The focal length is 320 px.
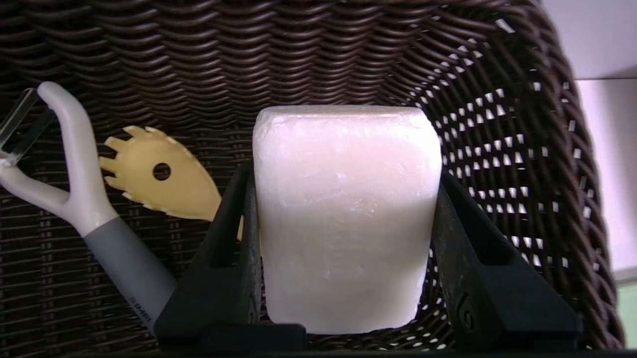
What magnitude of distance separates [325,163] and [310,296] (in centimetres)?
5.2

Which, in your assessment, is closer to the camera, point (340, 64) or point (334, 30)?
point (334, 30)

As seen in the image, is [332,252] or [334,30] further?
[334,30]

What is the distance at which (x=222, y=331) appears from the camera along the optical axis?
0.216 ft

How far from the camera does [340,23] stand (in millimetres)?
133

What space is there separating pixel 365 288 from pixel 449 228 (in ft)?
0.130

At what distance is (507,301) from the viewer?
74 mm

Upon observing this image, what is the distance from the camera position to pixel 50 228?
165mm

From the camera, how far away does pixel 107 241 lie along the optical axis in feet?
0.449

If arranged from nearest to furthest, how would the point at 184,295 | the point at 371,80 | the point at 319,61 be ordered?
1. the point at 184,295
2. the point at 319,61
3. the point at 371,80

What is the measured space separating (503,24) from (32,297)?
0.258 metres

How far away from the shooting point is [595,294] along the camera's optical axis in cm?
12.5

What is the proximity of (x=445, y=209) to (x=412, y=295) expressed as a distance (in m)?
0.039

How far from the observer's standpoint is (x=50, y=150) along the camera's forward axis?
169mm

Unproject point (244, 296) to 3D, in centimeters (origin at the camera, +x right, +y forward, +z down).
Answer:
(-1.8, 7.8, 2.8)

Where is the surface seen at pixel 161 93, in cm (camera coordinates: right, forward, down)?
(-7.5, 15.3, -4.2)

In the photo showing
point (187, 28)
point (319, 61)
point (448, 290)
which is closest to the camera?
point (448, 290)

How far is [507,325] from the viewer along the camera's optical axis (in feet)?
0.222

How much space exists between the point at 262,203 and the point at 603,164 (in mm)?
315

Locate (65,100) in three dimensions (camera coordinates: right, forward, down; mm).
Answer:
(-103, 129, -33)

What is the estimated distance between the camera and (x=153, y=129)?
174mm

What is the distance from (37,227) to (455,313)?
19.9cm
